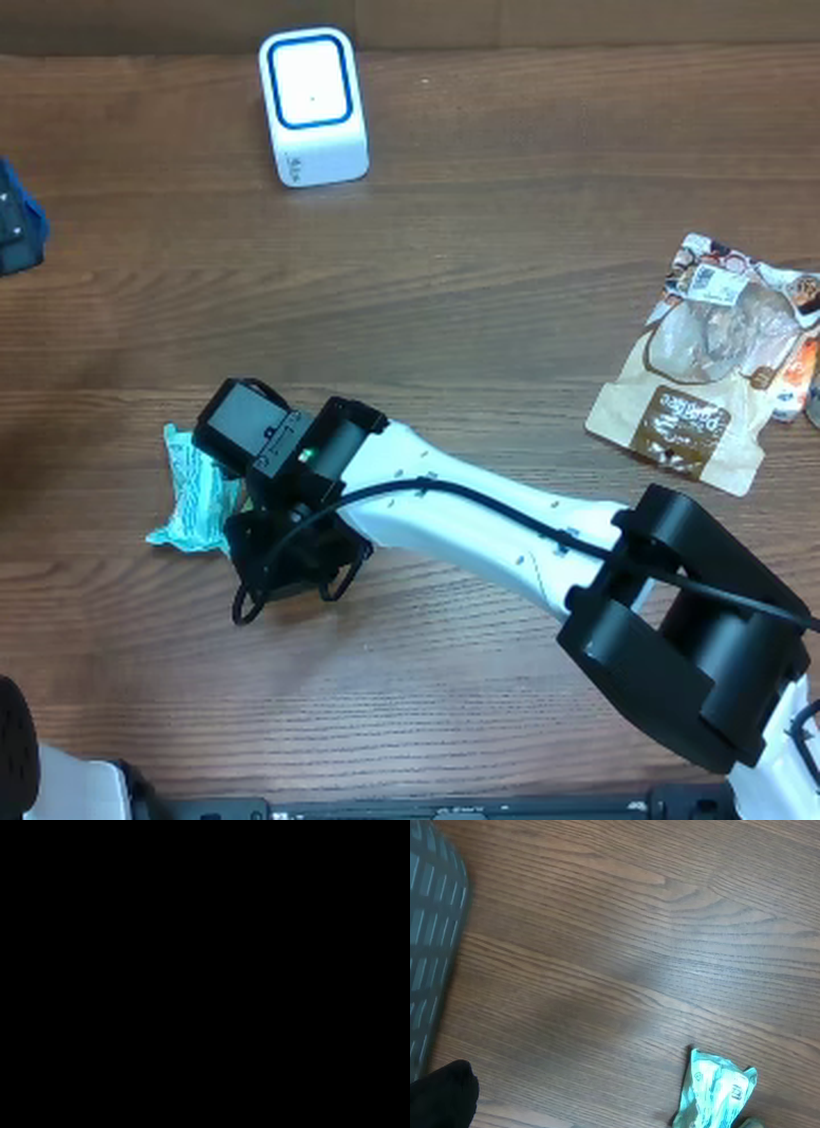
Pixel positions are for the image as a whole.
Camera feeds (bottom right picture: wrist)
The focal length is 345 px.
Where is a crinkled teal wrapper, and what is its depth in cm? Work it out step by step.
Pixel: (715, 1091)
Opposite edges: (680, 1099), (737, 1116)
Apparent span = √((737 - 680)² + (1116 - 1099)²) = 59 px
Physical span ≈ 6.0 cm
Distance = focal length · physical span / apparent span = 345 · 6.0 / 59 = 35.1 cm
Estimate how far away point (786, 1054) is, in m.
0.385
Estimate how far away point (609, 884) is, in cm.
37.4
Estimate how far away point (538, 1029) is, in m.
0.365
